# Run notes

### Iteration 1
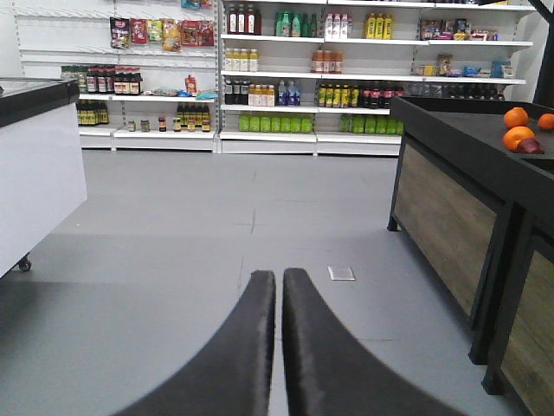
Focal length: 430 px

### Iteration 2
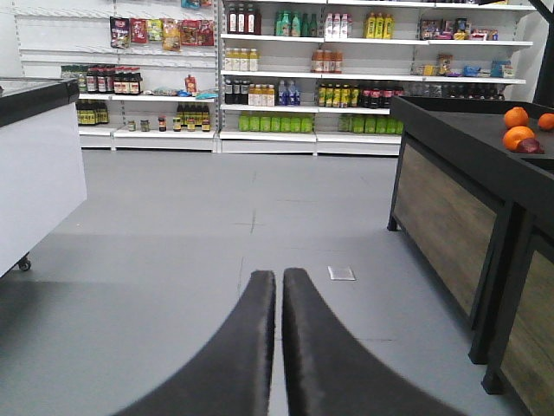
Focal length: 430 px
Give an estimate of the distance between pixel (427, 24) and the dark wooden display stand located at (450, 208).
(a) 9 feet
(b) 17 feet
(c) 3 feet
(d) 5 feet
(a)
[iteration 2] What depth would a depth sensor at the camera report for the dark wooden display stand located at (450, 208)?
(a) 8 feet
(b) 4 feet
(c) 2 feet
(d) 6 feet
(d)
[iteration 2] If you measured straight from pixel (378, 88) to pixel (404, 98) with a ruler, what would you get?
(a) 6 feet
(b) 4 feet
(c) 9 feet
(a)
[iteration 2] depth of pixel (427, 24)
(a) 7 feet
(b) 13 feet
(b)
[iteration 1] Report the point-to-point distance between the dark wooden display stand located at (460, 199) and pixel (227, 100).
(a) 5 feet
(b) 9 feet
(b)
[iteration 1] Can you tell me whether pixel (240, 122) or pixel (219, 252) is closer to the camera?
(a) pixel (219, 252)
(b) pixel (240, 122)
(a)
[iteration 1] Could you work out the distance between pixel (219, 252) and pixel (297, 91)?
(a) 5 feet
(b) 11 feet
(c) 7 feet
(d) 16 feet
(c)
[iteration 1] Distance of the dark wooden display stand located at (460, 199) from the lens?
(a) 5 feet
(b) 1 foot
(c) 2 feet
(a)
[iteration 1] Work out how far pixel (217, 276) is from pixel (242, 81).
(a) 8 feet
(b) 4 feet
(a)
